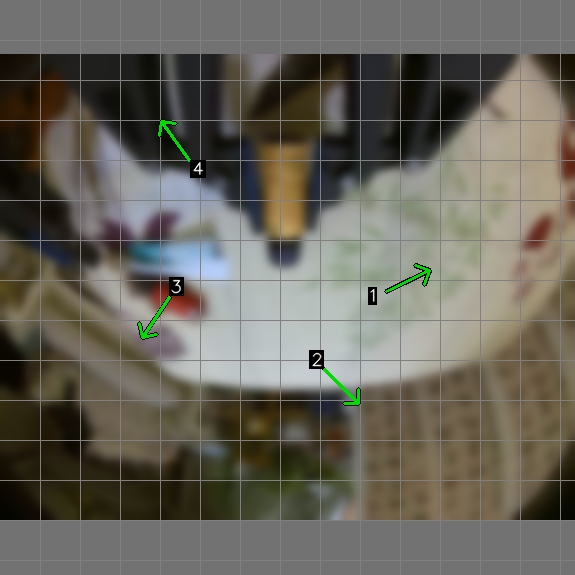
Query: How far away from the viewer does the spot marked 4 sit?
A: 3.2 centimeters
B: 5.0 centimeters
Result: B
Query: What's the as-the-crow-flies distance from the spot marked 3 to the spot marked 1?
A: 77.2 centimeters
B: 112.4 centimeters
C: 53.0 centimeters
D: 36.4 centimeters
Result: D
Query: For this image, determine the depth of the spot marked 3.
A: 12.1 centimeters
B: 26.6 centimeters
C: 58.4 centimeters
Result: B
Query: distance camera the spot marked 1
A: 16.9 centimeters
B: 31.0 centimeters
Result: A
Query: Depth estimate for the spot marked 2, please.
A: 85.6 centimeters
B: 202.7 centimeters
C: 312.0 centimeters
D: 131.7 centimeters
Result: A
